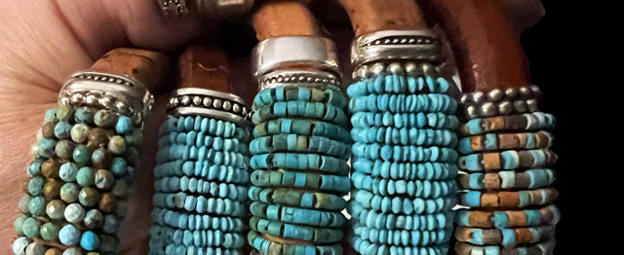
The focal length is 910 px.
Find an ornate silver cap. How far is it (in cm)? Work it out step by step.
Position in the image: (108, 93)
Edges: (63, 86), (153, 102)
Size in pixels = √((153 − 63)² + (102 − 86)²) = 91 px
Actual size ≈ 1.4 cm
Distance from the camera = focal length × actual size ÷ size in pixels = 910 × 1.4 ÷ 91 = 14.0 cm
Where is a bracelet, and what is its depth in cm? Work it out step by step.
Position in the image: (509, 218)
Edges: (456, 219), (560, 216)
Size in pixels = √((560 − 456)² + (219 − 216)²) = 104 px
Actual size ≈ 1.5 cm
Distance from the camera = focal length × actual size ÷ size in pixels = 910 × 1.5 ÷ 104 = 13.1 cm
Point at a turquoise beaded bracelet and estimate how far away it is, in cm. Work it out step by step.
Position in the image: (405, 120)
Edges: (351, 119), (458, 122)
Size in pixels = √((458 − 351)² + (122 − 119)²) = 107 px
Actual size ≈ 1.6 cm
Distance from the camera = focal length × actual size ÷ size in pixels = 910 × 1.6 ÷ 107 = 13.6 cm
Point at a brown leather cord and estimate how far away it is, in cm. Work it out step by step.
Position in the image: (135, 65)
Edges: (96, 61), (168, 69)
Size in pixels = √((168 − 96)² + (69 − 61)²) = 72 px
Actual size ≈ 1.2 cm
Distance from the camera = focal length × actual size ÷ size in pixels = 910 × 1.2 ÷ 72 = 15.2 cm
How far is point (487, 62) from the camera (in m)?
0.141
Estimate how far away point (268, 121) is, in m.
0.139
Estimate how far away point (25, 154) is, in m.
0.146
